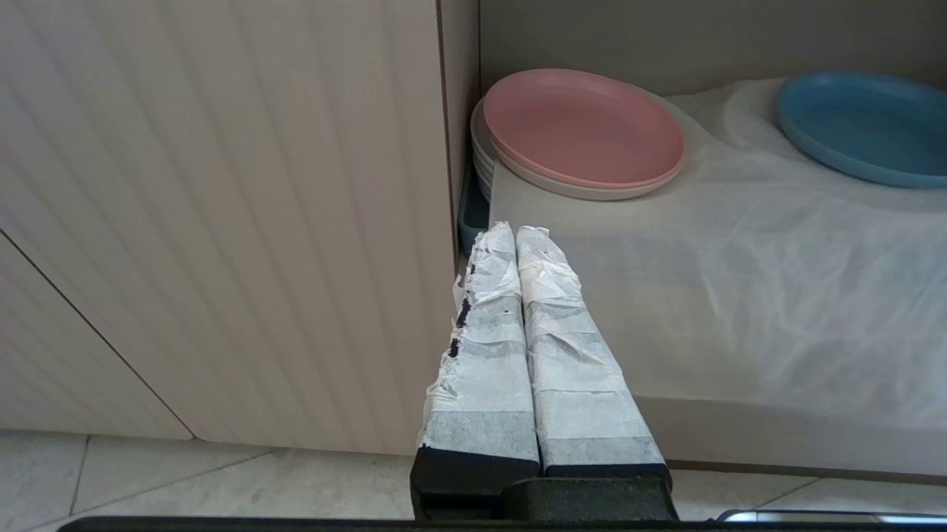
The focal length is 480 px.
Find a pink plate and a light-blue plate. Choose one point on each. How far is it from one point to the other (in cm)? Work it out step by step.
Pink plate: at (581, 125), depth ≈ 51.5 cm
Light-blue plate: at (858, 125), depth ≈ 52.2 cm
Offset across the image ≈ 30.5 cm
Depth offset = 52.2 - 51.5 = 0.7 cm
Straight-line distance = √(offset across the image² + depth offset²) = √(30.5² + 0.7²) = 30.5 cm
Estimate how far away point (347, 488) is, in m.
0.74
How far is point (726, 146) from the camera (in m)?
0.49
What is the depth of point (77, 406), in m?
0.70
